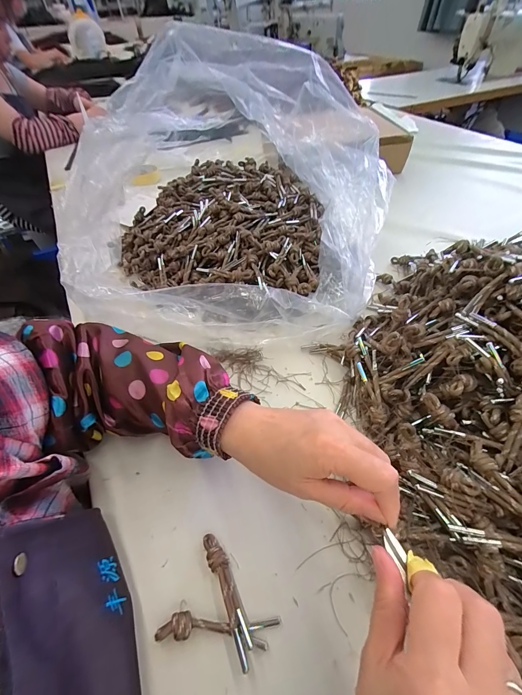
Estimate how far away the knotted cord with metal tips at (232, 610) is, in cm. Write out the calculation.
Opposite edges: (206, 534), (248, 669)
Actual span ≈ 11.4 cm
Span in pixels = √((248 − 206)² + (669 − 534)²) = 141 px
Focal length ≈ 300 px
Distance from the camera = focal length × actual span / span in pixels = 300 × 11.4 / 141 = 24.3 cm
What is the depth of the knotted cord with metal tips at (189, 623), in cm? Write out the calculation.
Opposite edges: (165, 623), (278, 626)
Actual span ≈ 8.5 cm
Span in pixels = √((278 − 165)² + (626 − 623)²) = 113 px
Distance from the camera = focal length × actual span / span in pixels = 300 × 8.5 / 113 = 22.6 cm
